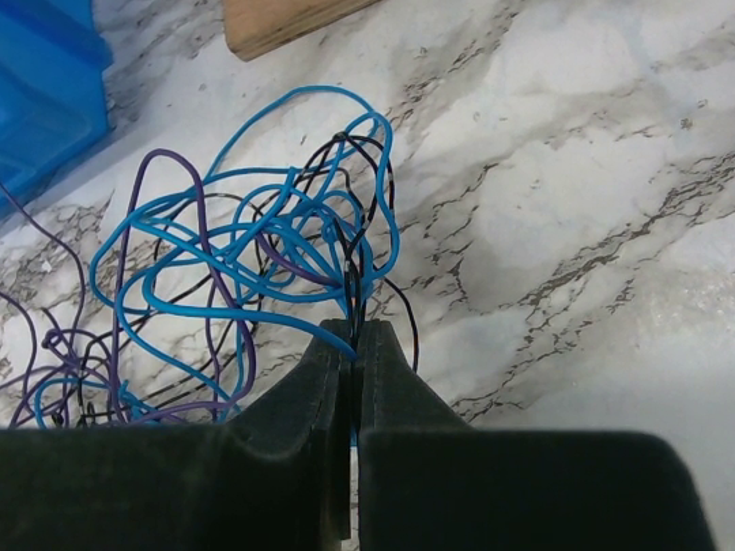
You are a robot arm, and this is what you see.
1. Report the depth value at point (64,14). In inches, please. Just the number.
10.7
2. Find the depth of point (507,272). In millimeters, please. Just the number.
184
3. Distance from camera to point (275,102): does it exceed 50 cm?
no
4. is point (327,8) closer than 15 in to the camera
yes
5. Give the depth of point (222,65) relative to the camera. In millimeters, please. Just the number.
260
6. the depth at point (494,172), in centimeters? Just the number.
19.2
